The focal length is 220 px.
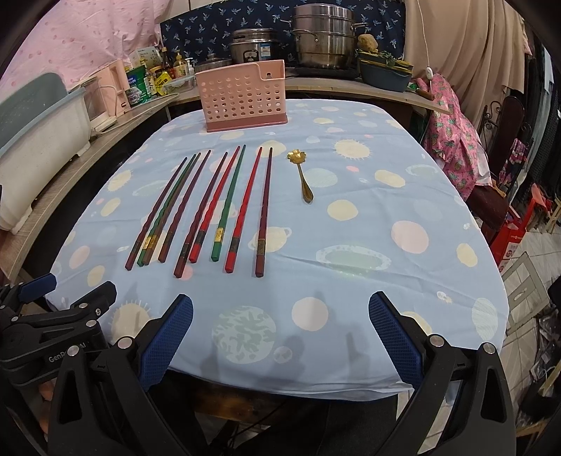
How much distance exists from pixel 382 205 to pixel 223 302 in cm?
21.1

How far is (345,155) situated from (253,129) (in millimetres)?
213

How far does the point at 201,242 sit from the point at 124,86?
32.06 inches

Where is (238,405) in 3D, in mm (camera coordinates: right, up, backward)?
(-85, -335, -327)

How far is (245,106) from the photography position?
398 mm

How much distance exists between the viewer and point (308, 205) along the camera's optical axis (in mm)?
255

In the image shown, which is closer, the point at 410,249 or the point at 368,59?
the point at 410,249

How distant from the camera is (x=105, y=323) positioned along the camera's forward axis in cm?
16.3

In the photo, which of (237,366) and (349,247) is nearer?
(237,366)

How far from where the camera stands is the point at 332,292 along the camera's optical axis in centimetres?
18.1

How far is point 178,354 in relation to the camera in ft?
0.489

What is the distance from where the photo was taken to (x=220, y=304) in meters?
0.180

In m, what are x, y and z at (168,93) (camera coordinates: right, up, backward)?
(-0.515, 0.648, -0.734)

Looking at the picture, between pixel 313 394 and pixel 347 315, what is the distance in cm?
7.2

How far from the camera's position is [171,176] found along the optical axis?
32.7 cm

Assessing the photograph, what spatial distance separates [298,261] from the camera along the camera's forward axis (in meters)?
0.205

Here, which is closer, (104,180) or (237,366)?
(237,366)

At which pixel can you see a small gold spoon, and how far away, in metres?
(301,175), 0.297 metres
